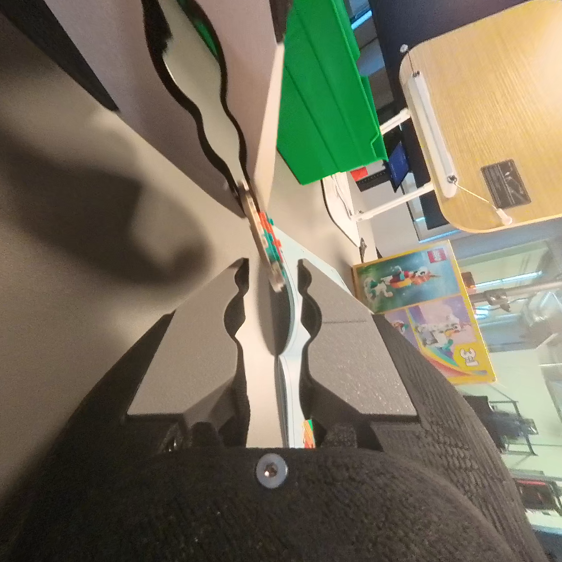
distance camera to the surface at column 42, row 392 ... 0.08m.
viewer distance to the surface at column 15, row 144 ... 0.10m.
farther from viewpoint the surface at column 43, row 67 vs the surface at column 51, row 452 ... The surface at column 43, row 67.
